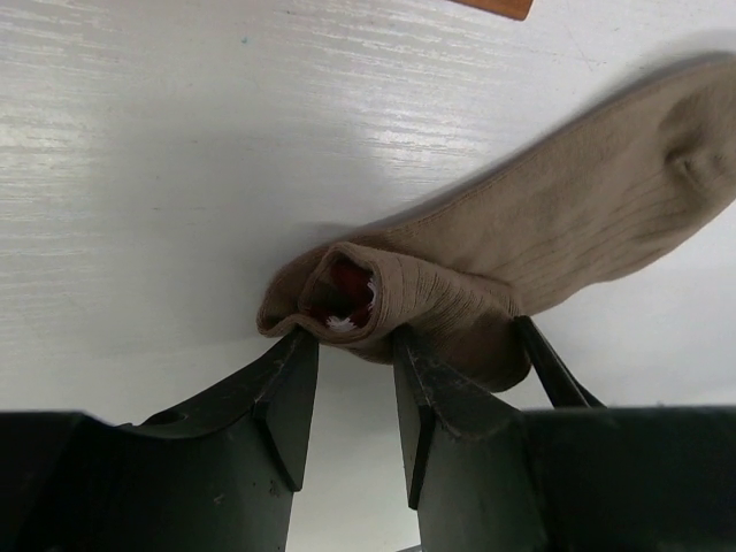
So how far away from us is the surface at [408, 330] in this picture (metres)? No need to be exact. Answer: 0.13 metres.
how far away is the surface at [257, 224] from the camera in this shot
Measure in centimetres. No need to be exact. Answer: 12 centimetres.
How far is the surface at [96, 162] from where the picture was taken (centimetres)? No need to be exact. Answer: 10 centimetres.
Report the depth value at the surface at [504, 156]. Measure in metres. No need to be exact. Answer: 0.14 metres.
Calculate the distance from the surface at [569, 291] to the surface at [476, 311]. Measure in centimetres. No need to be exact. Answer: 6 centimetres.
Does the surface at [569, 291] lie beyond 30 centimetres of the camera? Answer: Nope.
